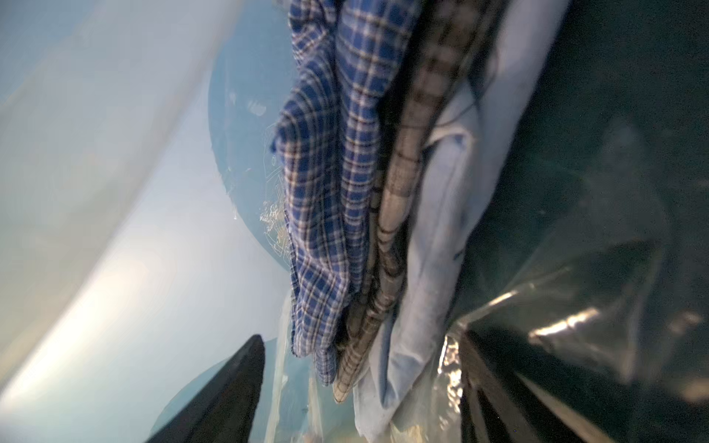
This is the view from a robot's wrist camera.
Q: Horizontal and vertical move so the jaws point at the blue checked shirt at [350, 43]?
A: 0.0 in to the left; 3.8 in up.
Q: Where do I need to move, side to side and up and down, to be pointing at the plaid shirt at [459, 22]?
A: 1.0 in to the right; 4.0 in up.
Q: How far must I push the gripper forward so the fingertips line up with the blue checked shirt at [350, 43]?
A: Approx. 0.8 in.
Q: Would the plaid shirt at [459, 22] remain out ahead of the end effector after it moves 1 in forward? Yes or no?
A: No.
